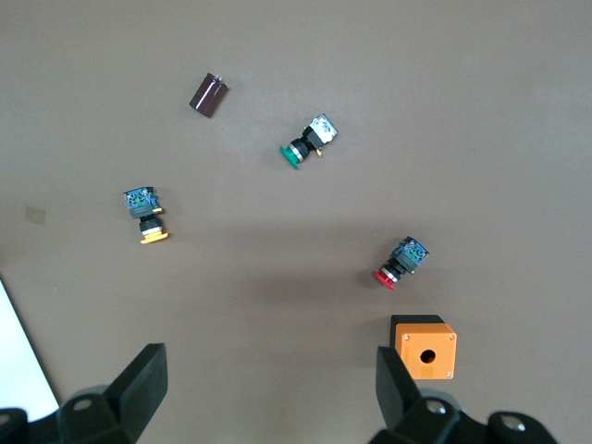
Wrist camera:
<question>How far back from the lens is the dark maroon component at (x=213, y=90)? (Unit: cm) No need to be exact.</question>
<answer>I'd say 48 centimetres.</answer>
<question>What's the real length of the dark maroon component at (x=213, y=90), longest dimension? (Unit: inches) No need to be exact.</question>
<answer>Probably 2 inches.</answer>
